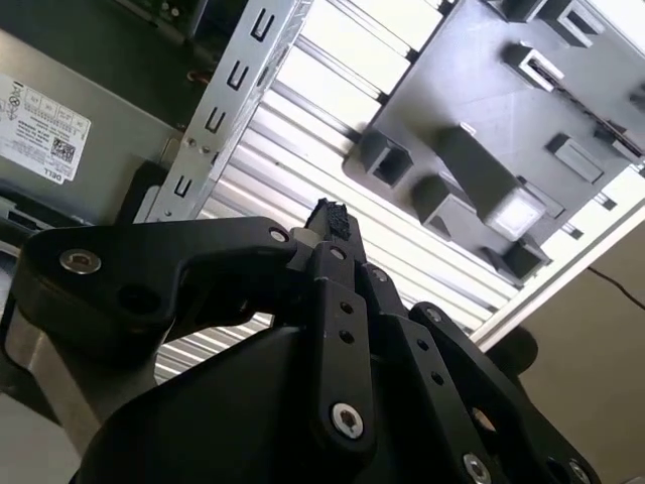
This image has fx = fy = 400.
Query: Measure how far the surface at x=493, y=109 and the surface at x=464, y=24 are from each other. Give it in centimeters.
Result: 7.2 centimeters
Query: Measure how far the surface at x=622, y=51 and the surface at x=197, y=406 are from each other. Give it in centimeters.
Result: 39.3 centimeters
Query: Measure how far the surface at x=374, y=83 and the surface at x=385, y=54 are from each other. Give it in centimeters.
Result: 2.3 centimeters
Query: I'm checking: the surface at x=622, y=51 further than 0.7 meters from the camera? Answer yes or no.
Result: no
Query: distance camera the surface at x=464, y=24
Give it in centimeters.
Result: 30.2 centimeters
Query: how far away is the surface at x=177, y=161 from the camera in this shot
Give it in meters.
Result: 0.186 meters
